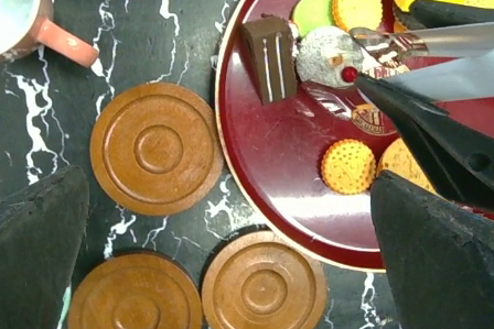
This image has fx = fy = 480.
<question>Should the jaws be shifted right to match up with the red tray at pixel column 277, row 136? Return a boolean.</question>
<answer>True</answer>
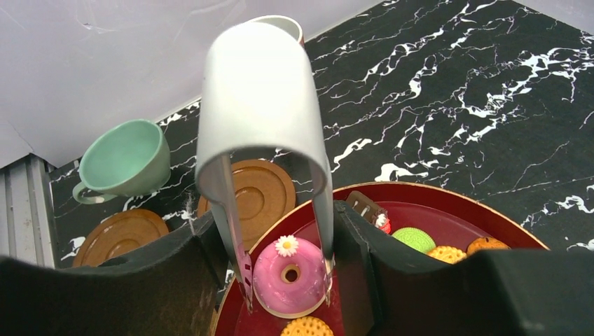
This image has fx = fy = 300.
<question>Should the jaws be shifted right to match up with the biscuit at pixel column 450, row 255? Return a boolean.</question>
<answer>True</answer>
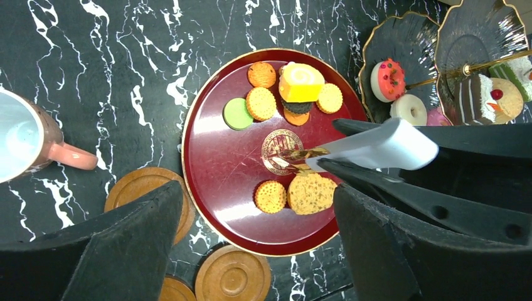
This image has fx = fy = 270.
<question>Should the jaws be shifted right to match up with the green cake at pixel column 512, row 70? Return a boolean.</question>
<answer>True</answer>
